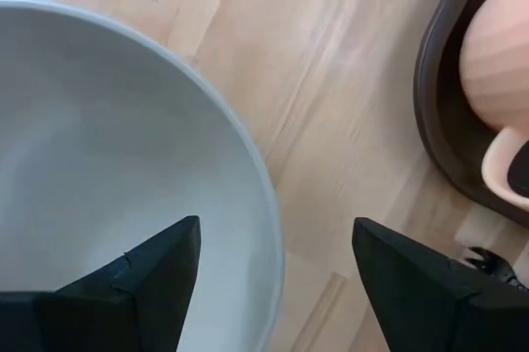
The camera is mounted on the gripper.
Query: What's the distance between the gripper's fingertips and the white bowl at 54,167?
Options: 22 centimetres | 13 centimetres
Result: 13 centimetres
